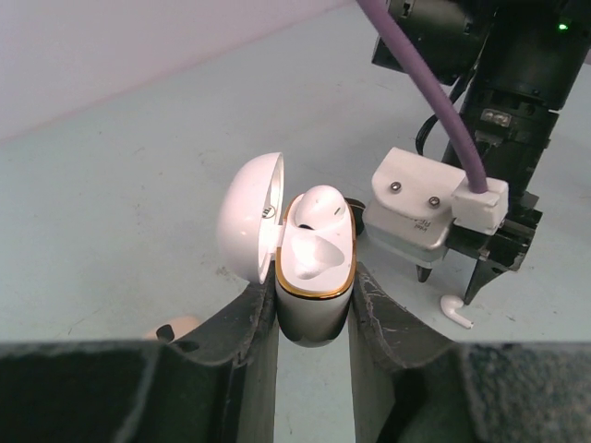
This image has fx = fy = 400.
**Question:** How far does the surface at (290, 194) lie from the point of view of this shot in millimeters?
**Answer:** 442 mm

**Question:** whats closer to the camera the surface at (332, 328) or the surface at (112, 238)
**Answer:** the surface at (332, 328)

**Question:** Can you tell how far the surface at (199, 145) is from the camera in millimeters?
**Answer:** 535 mm

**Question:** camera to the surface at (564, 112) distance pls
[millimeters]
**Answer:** 483 mm

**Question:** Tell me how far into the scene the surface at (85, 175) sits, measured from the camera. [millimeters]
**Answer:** 520 mm

